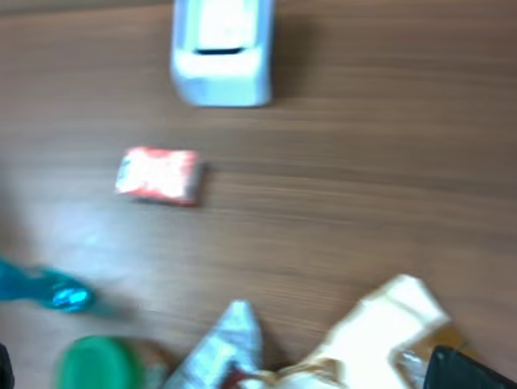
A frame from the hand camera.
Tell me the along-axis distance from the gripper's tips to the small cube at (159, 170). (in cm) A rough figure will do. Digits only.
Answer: 35
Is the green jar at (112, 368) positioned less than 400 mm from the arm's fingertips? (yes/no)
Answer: Yes
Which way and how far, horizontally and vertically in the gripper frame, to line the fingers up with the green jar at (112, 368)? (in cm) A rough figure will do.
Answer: 9 to the left / 18 down
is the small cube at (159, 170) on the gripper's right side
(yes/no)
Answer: No
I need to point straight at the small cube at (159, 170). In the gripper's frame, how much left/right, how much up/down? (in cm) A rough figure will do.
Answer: 6 to the left / 8 down
